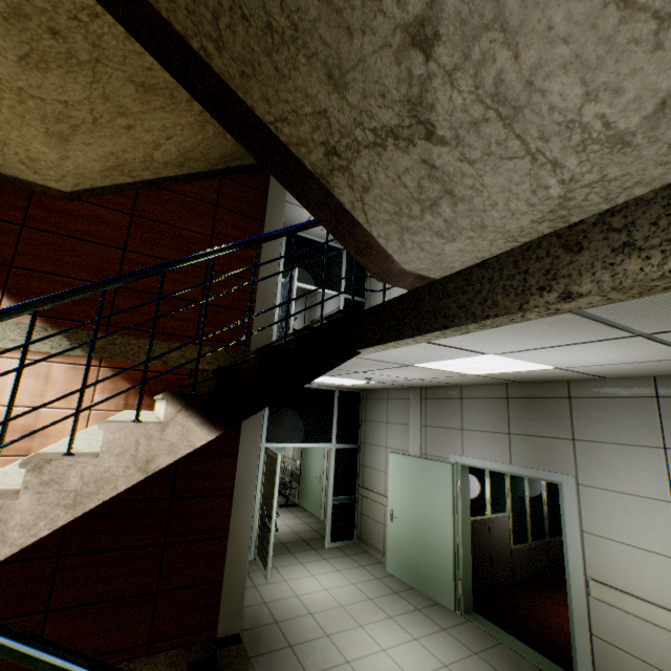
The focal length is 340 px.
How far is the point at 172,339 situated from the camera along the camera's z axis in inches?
173

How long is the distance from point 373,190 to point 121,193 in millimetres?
4331

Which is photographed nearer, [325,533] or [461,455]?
[461,455]

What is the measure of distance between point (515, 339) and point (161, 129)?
407 cm

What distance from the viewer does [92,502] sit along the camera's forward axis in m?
1.64

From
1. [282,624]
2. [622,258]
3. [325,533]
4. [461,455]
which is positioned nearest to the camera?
[622,258]

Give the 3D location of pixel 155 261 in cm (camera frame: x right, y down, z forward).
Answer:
(-238, -98, 445)

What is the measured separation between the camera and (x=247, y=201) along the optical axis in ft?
17.2

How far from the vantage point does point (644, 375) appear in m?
3.41

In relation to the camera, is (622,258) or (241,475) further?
(241,475)

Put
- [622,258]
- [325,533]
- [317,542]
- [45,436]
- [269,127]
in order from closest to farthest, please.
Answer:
[622,258] < [269,127] < [45,436] < [317,542] < [325,533]

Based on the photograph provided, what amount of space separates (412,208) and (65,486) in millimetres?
2065

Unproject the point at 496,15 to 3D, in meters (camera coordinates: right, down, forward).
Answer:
(0.42, -0.83, 0.87)

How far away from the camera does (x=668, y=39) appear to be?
0.76 metres

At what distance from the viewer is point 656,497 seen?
325 centimetres

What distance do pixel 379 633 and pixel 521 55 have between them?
5.73 m

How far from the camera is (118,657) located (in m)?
3.62

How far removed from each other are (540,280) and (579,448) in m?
3.57

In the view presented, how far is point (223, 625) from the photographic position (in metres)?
4.11

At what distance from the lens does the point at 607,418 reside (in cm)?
370

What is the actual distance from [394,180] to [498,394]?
437 cm

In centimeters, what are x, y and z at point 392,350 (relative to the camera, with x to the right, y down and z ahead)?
(49, 13, 289)

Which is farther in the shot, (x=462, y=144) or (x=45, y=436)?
(x=45, y=436)
